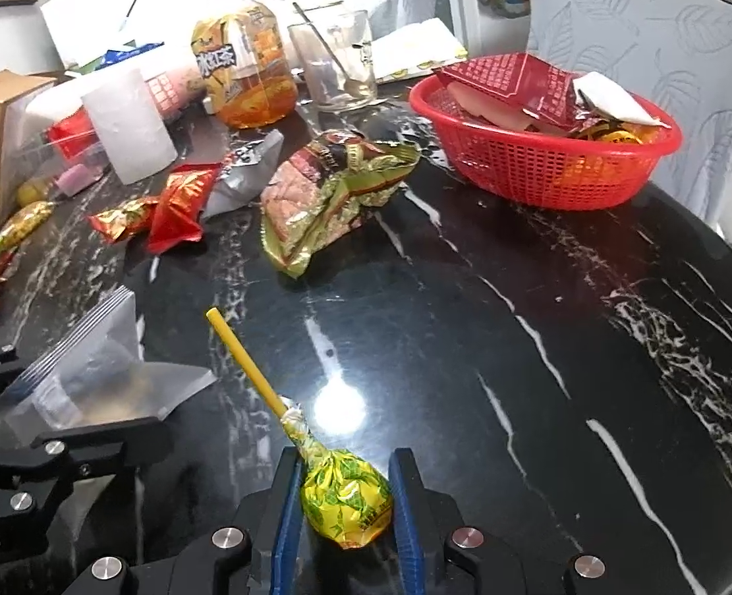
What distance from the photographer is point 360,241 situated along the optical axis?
0.738 feet

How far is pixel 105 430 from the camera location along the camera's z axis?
0.114 metres

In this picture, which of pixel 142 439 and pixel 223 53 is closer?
pixel 142 439

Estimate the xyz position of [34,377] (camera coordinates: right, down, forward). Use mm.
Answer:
(-137, 28, 125)

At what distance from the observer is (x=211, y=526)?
0.121 metres

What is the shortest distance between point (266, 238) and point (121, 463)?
0.133m

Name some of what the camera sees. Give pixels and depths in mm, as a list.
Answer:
- lollipop (347, 505): 93 mm
- red basket (547, 181): 192 mm
- black marble table (652, 366): 138 mm

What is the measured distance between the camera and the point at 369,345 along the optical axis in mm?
171

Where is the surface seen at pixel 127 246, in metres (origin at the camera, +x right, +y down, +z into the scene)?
(-0.190, -0.047, 0.286)

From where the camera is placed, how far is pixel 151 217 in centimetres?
28.8

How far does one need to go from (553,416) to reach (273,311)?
0.136 metres

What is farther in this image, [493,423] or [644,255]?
[644,255]

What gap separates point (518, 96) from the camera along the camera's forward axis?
18.2 centimetres

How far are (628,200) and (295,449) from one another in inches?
9.91

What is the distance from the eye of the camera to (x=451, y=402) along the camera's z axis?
0.475 ft

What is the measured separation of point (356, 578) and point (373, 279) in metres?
0.136

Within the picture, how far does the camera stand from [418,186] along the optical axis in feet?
0.851

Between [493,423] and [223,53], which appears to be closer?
[493,423]
